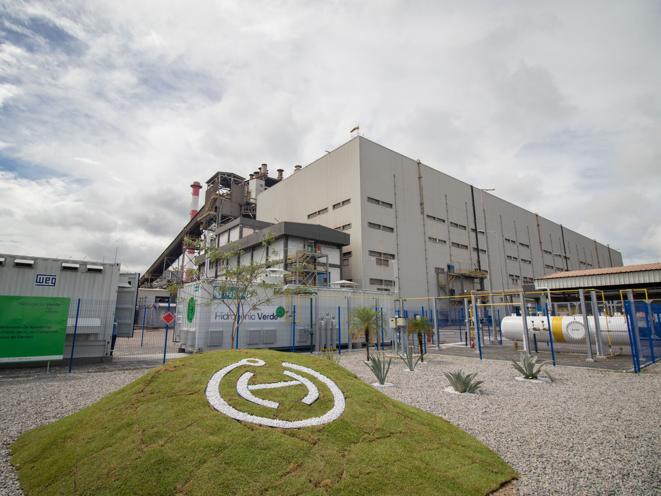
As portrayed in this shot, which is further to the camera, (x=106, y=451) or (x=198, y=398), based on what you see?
(x=198, y=398)

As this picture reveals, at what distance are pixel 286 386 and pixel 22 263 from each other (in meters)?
12.1

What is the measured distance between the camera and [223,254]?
38.3 ft

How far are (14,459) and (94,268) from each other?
31.9 feet

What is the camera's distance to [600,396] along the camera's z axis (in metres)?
8.24

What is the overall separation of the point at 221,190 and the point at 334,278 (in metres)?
27.8

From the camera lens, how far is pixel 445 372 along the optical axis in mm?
11274

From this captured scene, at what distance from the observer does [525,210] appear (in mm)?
64505

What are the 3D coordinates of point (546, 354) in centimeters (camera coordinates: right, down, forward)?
(976, 482, 1591)

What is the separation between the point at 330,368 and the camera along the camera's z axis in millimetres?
5548

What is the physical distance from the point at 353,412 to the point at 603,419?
17.2 feet

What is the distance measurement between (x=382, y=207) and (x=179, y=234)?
110ft

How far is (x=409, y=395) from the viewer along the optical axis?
8123 millimetres

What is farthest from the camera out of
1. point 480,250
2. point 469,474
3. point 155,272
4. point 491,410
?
point 155,272

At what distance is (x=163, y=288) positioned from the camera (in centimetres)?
4982

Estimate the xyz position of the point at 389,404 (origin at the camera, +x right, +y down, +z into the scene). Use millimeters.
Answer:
(852, 2288, 5032)

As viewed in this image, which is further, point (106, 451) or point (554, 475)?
point (554, 475)

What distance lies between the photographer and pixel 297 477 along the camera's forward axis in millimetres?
3178

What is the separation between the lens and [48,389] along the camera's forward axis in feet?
26.9

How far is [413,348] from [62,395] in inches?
600

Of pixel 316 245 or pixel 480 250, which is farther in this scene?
pixel 480 250

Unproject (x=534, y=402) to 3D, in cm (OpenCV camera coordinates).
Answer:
(446, 339, 767)

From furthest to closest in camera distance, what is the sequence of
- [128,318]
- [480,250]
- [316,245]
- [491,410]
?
[480,250] → [316,245] → [128,318] → [491,410]
